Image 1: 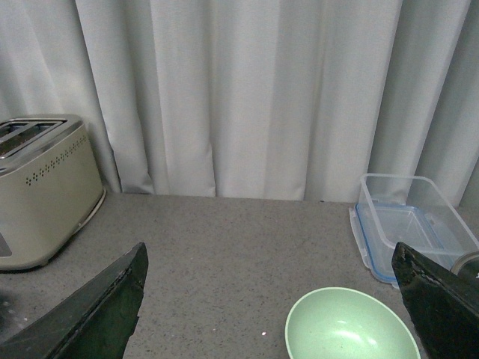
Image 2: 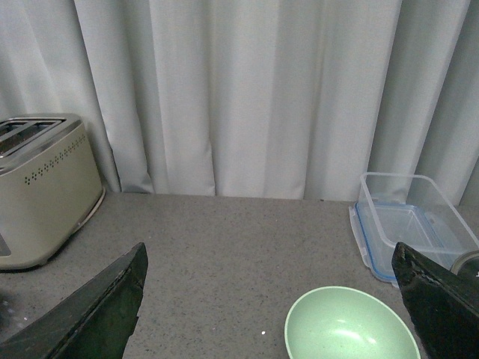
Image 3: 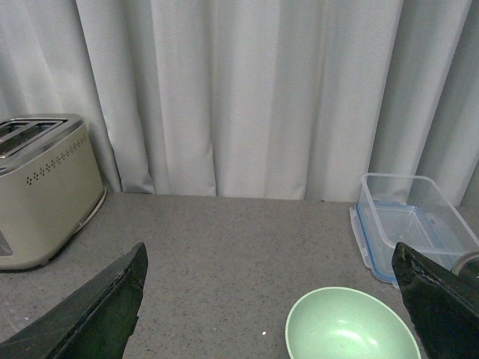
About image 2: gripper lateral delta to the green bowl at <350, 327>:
right: 129 mm
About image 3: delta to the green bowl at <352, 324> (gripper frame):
right: 131 mm, down: 265 mm, forward: 154 mm
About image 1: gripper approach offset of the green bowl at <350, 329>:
151 mm
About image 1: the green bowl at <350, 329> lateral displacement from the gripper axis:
right: 129 mm
